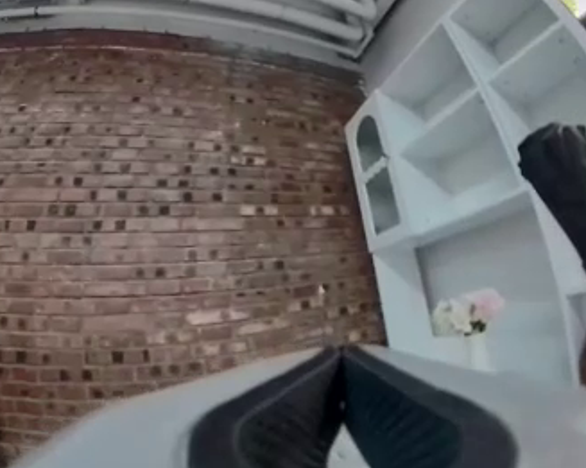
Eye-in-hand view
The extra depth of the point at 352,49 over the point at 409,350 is 0.36 meters.
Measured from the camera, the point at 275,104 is 1.29 meters away.
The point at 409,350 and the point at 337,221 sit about 0.65 meters from each other.
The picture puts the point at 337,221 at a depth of 1.23 meters.
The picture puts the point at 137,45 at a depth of 1.12 meters.
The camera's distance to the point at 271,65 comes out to 1.36 meters.
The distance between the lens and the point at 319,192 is 1.24 meters.
